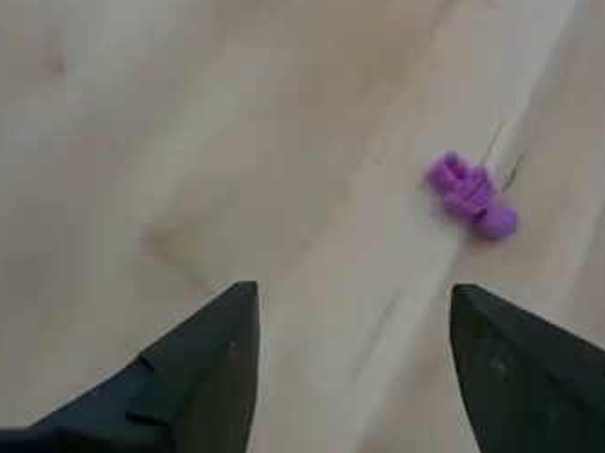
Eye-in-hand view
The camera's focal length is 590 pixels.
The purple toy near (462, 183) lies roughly 0.10 m from the fingertips.
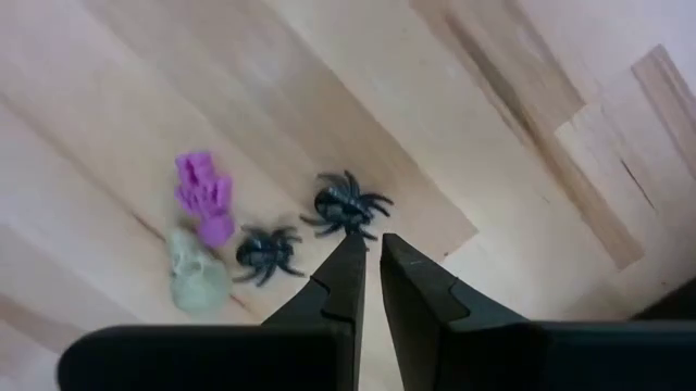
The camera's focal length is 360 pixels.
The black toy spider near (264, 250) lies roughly 0.05 m from the fingertips.
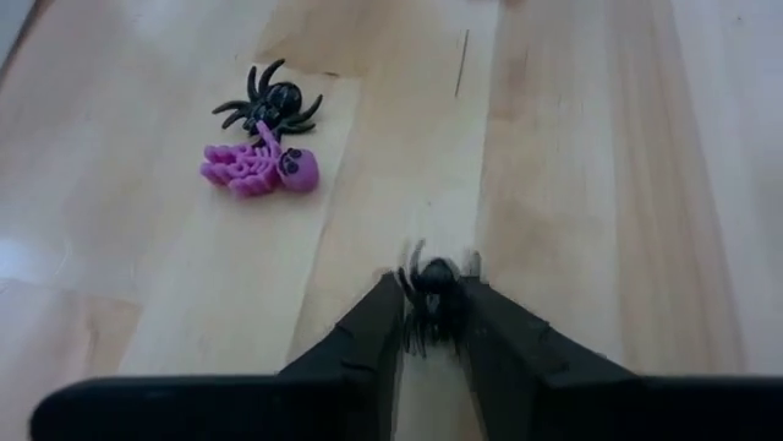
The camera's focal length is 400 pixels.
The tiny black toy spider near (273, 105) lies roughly 0.08 m from the fingertips.
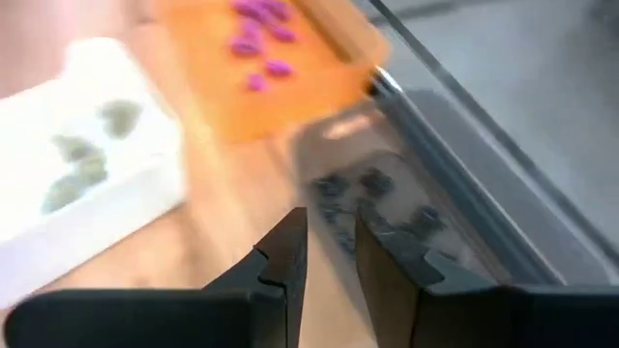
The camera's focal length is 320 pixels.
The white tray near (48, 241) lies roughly 0.19 m from the fingertips.
